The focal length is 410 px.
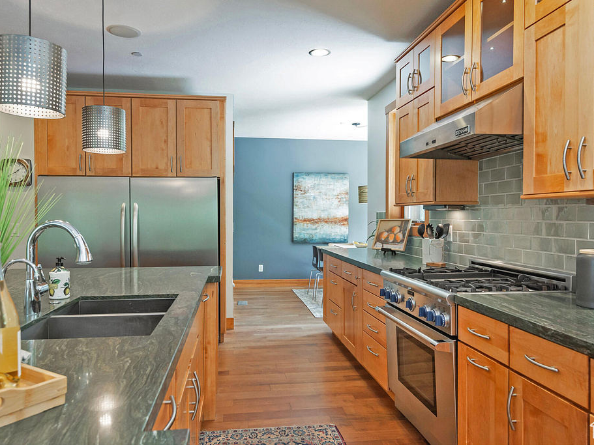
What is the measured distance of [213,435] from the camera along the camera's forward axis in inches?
88.5

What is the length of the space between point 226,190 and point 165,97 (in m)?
1.07

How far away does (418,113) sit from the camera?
2872 mm

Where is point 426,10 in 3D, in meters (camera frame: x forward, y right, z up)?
(2.70, 0.84, 1.38)

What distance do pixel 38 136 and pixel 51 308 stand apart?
2955 mm

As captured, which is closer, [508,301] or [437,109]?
[508,301]

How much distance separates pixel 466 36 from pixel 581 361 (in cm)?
179

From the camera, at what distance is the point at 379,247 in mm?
3796

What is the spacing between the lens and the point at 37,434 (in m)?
0.62

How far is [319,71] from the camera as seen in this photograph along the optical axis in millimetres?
3789

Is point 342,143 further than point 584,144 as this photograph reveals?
Yes

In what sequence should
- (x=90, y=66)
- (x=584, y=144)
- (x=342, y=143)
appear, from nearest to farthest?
(x=584, y=144) → (x=90, y=66) → (x=342, y=143)

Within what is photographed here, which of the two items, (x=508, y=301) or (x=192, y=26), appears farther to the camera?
(x=192, y=26)

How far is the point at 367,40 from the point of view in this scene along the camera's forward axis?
3.11m

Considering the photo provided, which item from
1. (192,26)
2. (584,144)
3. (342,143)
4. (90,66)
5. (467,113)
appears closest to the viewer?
(584,144)

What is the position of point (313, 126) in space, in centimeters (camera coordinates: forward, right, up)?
(613, 25, 142)

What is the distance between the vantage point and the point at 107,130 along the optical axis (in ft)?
7.49

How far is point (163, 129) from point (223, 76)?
0.78m

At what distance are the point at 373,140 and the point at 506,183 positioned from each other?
2.20 m

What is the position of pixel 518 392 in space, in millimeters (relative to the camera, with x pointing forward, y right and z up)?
(1459, 768, -592)

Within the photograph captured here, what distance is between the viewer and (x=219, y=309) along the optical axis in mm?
4018

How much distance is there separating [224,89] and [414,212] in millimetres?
2324

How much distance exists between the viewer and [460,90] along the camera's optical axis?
2.36 meters
